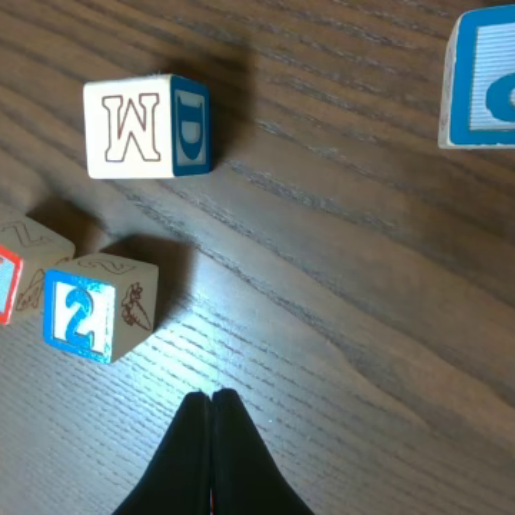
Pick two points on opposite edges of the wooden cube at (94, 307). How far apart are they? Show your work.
True size ≈ 3.9 cm
Opposite edges: (45, 303), (153, 312)
Size in pixels = √((153 - 45)² + (312 - 303)²) = 108 px
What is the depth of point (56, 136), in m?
0.185
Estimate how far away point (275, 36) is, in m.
0.146
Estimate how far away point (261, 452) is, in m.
0.067
